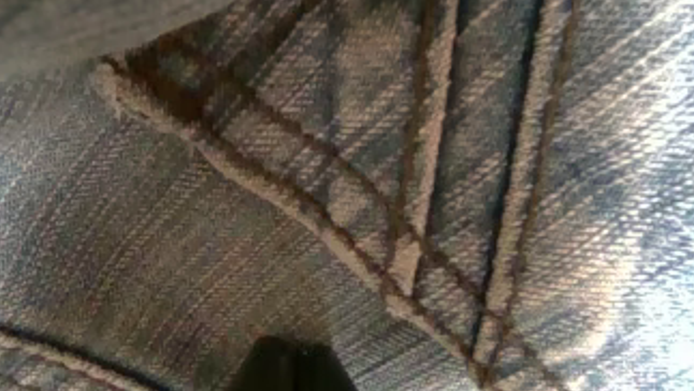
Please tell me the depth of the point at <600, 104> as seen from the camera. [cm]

7.9 cm

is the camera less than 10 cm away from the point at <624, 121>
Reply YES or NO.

YES

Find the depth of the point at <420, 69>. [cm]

7.7 cm

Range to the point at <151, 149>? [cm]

8.2 cm

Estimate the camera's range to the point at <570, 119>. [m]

0.080 m

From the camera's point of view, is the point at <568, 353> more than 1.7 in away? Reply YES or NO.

YES

